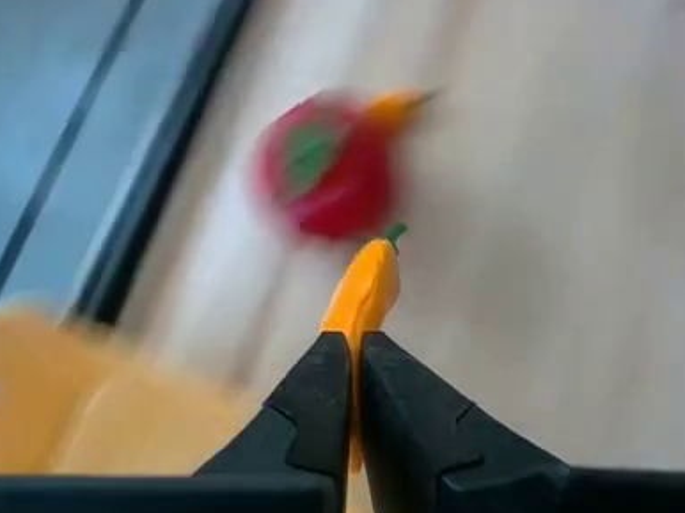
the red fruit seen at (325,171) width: 5.9 centimetres
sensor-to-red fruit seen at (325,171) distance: 23.7 centimetres
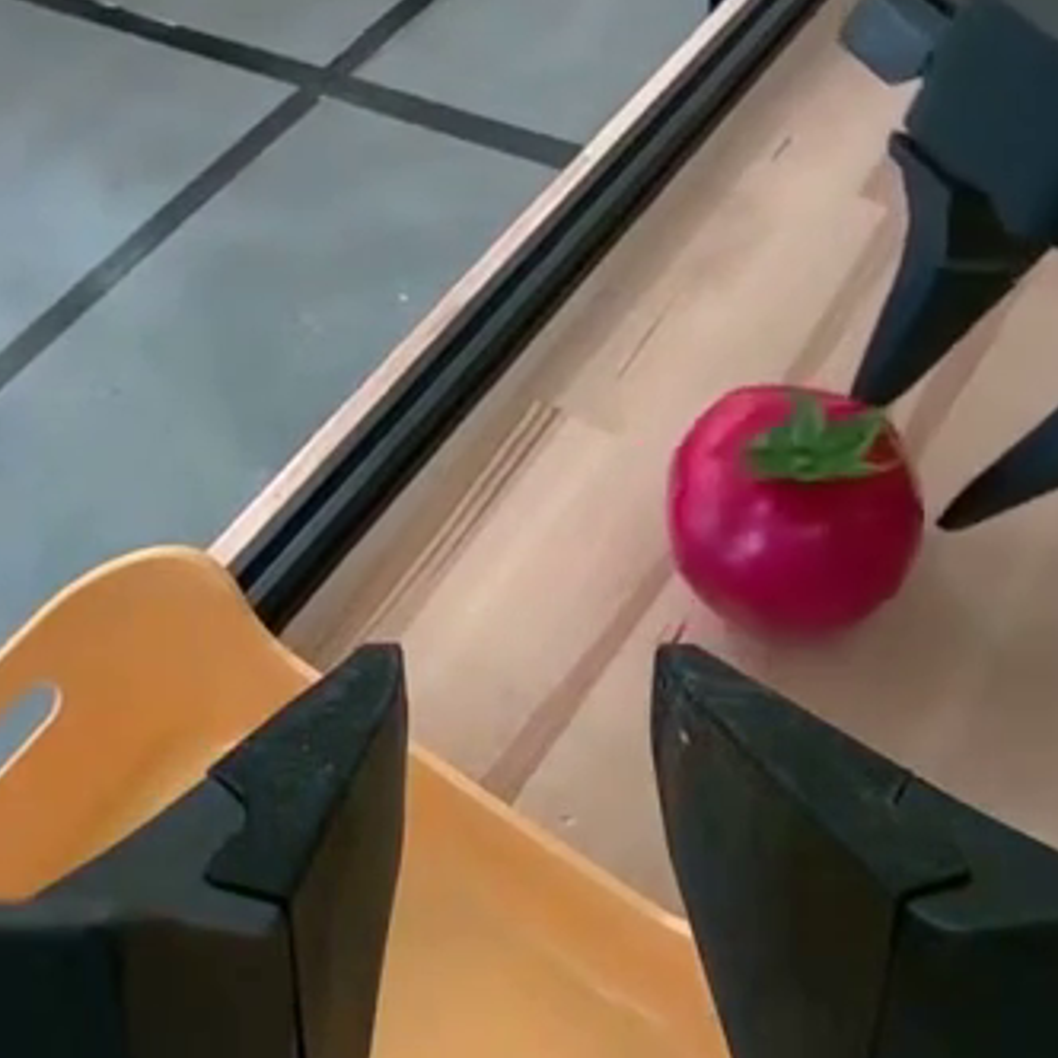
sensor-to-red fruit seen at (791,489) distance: 25.9 centimetres
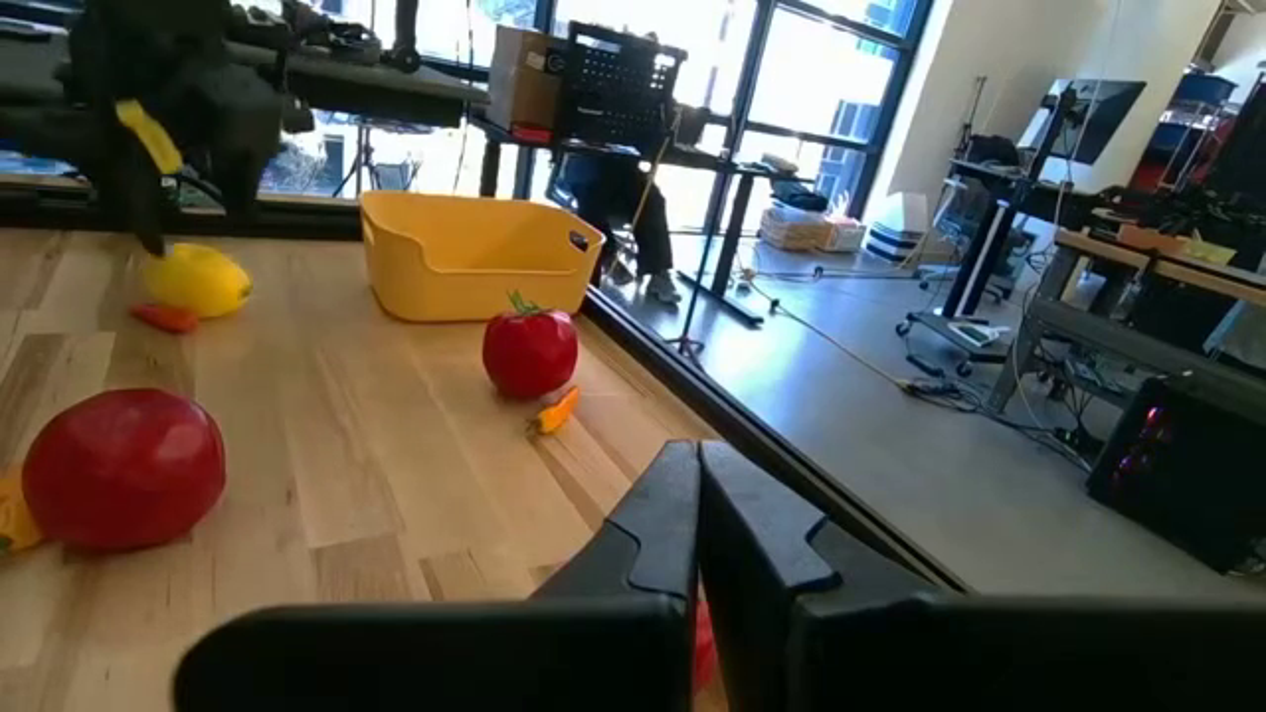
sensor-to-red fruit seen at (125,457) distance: 25.0 centimetres
